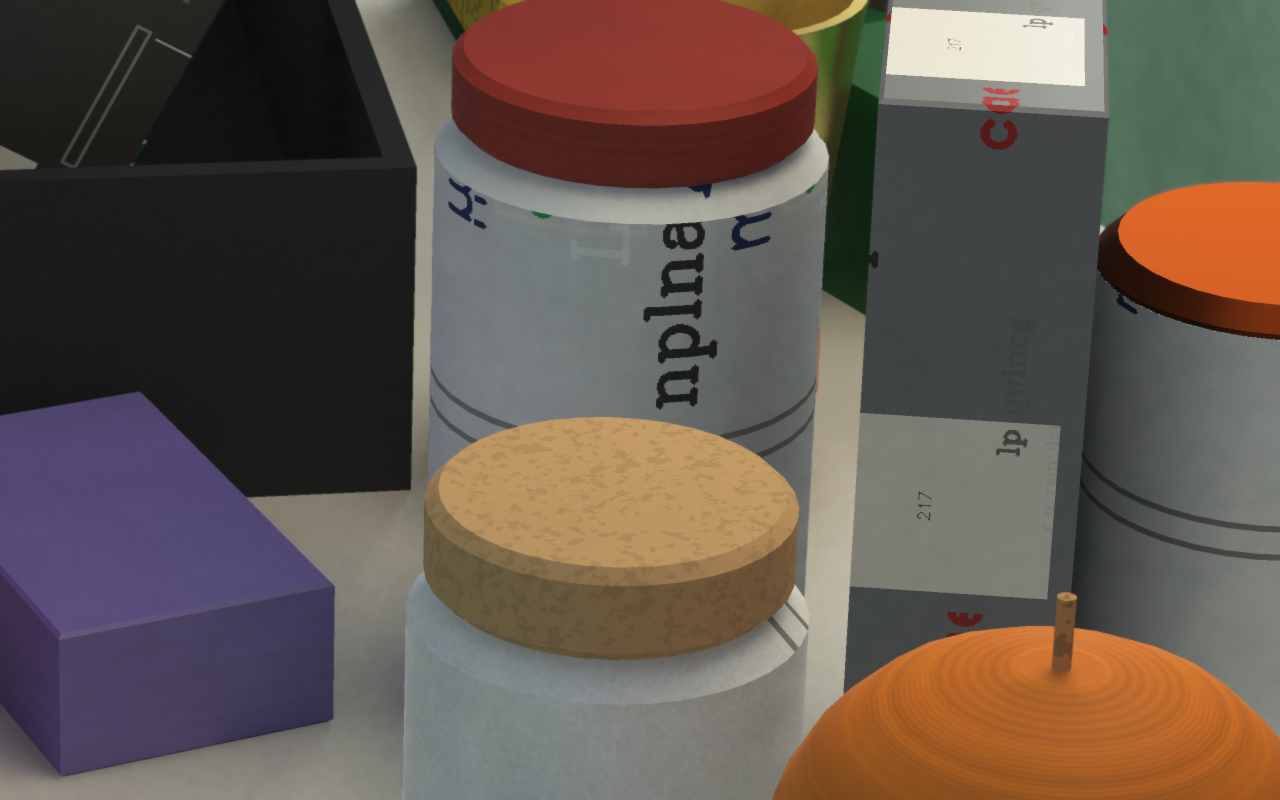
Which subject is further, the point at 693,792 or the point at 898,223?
the point at 898,223

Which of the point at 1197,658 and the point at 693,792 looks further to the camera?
the point at 1197,658

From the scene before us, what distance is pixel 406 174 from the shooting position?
1.050 metres

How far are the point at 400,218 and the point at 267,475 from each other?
65mm

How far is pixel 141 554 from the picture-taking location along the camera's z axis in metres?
0.979

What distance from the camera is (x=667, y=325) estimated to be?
91.4cm

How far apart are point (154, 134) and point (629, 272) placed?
37.0cm

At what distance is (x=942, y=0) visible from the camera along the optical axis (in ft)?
2.835

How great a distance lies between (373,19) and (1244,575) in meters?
0.502

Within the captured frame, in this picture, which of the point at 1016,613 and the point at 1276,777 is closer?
the point at 1276,777

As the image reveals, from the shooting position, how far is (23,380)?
3.459ft

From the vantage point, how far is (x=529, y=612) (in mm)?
726

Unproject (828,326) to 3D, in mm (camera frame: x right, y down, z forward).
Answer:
(44, -17, 1170)

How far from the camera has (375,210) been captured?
3.453 feet

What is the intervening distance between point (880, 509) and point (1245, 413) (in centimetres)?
7.7

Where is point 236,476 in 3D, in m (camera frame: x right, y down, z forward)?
(-0.086, 0.016, 1.072)

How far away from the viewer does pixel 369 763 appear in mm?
969

